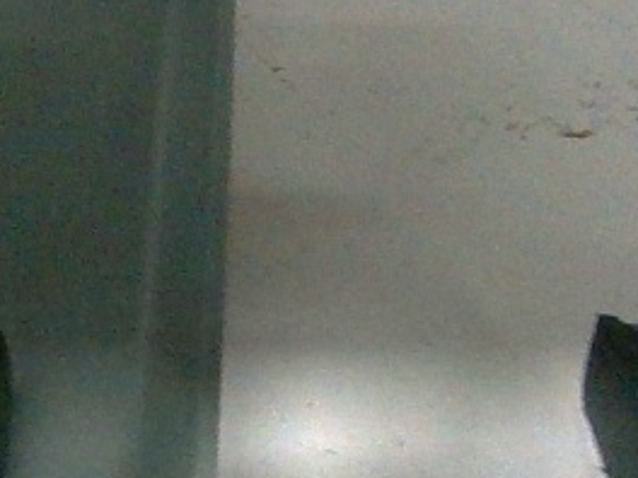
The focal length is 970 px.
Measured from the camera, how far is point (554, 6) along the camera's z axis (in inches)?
5.74

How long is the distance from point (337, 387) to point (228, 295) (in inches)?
0.62

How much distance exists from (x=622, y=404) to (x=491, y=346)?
0.02 meters

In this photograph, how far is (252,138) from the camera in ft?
0.40

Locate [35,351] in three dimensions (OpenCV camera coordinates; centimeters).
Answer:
(-3.2, 1.2, 10.6)

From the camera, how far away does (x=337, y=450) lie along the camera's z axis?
106mm

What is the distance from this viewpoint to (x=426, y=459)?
10.7 centimetres

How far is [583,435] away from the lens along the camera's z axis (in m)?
0.11

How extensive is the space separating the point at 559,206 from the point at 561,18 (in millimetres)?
34

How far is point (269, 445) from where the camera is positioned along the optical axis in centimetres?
10.4

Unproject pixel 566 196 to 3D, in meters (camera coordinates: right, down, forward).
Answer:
(0.031, -0.006, 0.126)

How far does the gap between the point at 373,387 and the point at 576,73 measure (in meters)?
0.06

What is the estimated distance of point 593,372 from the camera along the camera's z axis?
0.340ft

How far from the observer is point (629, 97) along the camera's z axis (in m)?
0.14

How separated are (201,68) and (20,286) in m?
0.04

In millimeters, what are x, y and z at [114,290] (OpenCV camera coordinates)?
(-24, 6, 111)

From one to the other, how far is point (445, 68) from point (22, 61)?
5.8 cm

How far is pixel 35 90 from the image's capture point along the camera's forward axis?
0.12 meters
